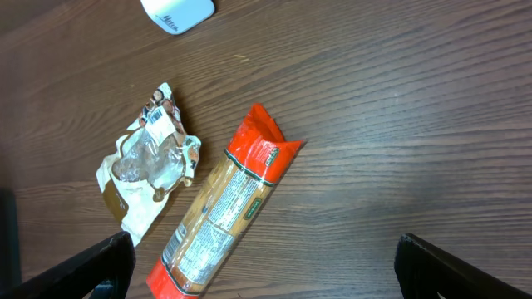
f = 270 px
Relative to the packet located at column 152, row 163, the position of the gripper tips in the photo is lower.
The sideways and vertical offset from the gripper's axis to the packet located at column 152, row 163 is 16.7 cm left and 11.5 cm down.
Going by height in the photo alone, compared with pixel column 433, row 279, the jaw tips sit higher.
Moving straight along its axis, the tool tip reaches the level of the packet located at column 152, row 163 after 28.1 cm.
